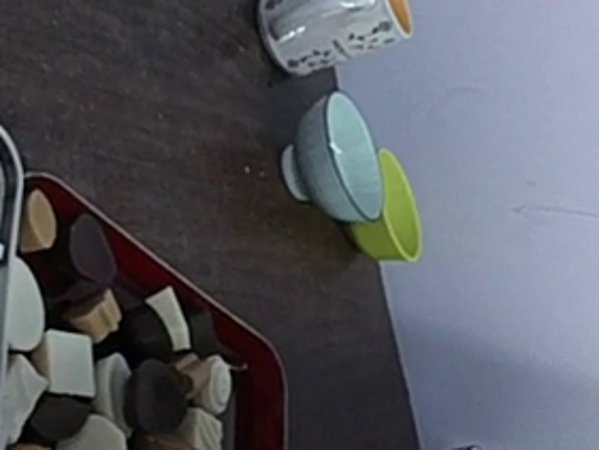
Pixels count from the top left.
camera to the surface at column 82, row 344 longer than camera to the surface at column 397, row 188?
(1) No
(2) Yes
(1) No
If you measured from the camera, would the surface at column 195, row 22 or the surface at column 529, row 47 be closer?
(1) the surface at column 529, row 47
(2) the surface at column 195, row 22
(2) the surface at column 195, row 22
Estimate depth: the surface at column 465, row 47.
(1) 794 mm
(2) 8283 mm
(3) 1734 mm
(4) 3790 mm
(1) 794 mm
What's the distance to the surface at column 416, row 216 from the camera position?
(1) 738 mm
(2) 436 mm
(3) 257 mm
(1) 738 mm
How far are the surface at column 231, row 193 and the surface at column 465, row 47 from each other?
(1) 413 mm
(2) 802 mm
(1) 413 mm
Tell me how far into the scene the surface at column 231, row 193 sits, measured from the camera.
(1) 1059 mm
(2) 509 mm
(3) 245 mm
(2) 509 mm
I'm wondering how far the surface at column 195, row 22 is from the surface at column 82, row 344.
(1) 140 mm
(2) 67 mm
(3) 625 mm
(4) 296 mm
(4) 296 mm
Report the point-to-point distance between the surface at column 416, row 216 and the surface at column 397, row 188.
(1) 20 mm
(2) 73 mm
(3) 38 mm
(3) 38 mm
